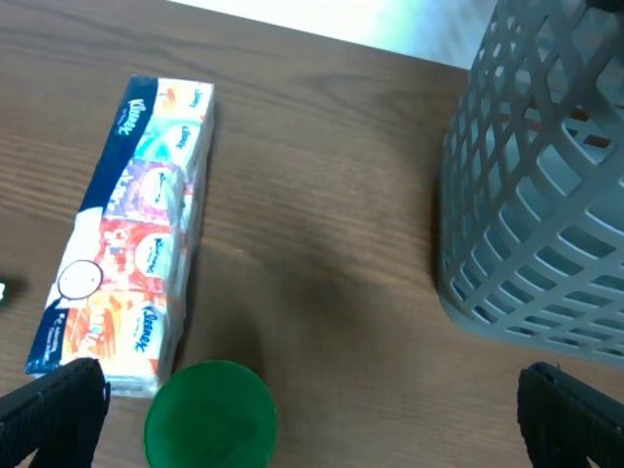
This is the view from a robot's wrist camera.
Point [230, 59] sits 49.6 centimeters from the camera.
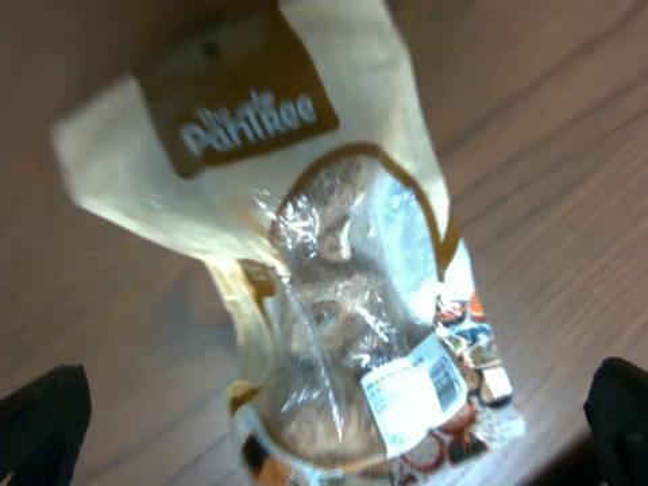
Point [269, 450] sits 17.4 centimeters from the camera.
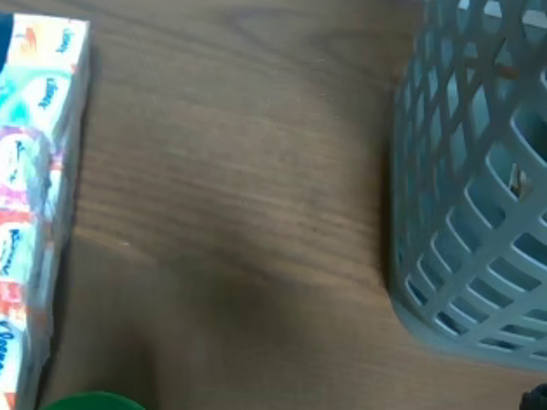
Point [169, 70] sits 44.9 centimeters from the camera.
